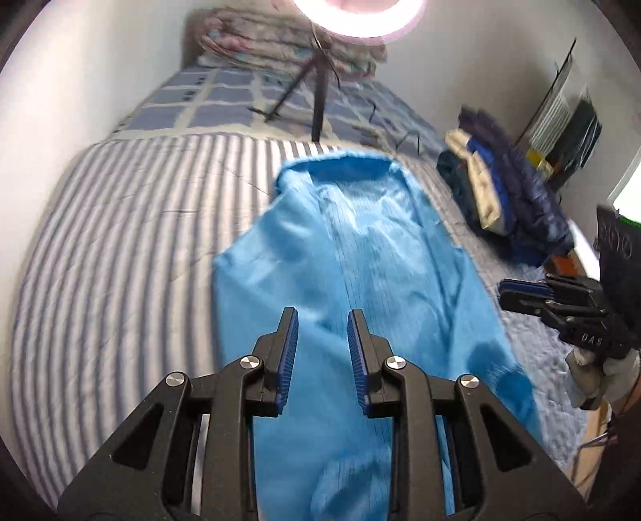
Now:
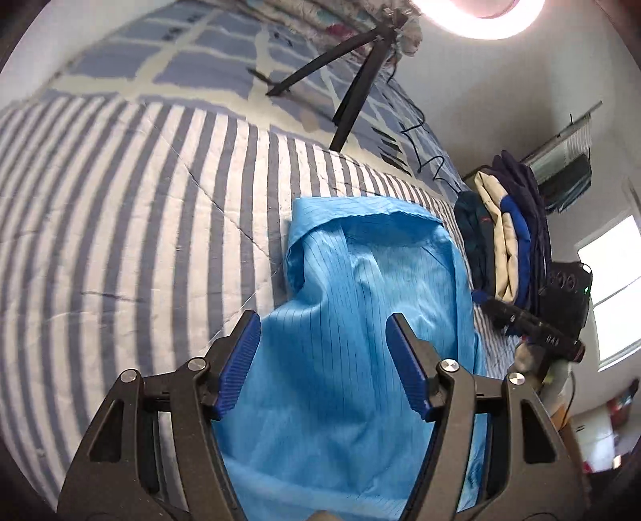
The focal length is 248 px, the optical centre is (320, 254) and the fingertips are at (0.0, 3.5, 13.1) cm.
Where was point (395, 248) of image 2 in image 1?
[359, 182]
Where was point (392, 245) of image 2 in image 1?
[355, 180]
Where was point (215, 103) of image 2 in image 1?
[230, 132]
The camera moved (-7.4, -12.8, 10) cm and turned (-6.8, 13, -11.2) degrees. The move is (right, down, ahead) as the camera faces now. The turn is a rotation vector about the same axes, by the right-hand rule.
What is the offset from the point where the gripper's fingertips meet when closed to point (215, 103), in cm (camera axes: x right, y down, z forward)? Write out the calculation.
Same point in image 1: (230, 132)
Lens distortion: too large to triangulate
Estimated depth ~ 18.7 cm
Right of the camera ~ -9.9 cm
Down from the camera ~ -14.2 cm
Offset = (right, down, depth) - fingertips = (-9.9, -14.2, 18.7) - (0.0, 3.5, 13.1) = (-9.9, -17.7, 5.6) cm
Between the fingers? no
